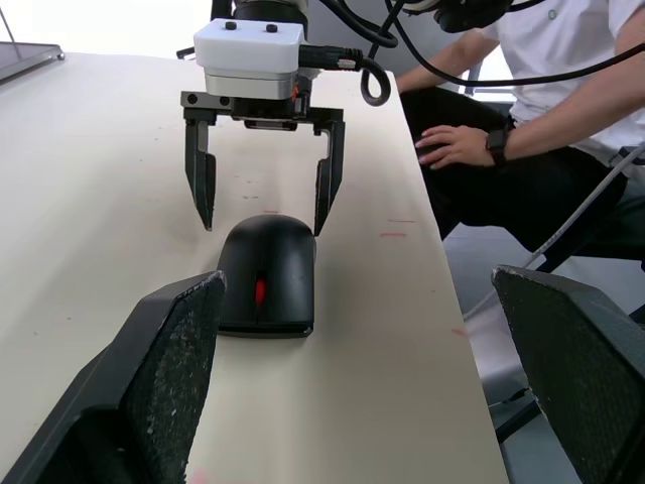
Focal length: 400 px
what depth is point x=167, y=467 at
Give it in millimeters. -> 67 millimeters
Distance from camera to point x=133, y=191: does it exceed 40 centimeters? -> no
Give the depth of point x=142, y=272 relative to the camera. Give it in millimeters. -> 260 millimeters
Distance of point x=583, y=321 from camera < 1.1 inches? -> no
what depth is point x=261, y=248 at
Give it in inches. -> 9.5 inches
